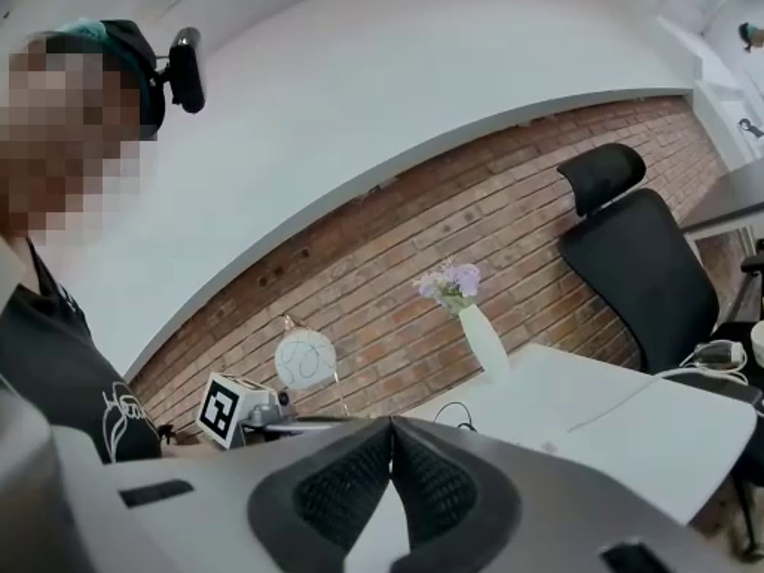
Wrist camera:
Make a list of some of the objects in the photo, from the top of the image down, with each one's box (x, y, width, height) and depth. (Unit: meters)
purple flower: [413, 258, 67, 55]; 0.521 m
white vase: [458, 304, 52, 78]; 0.529 m

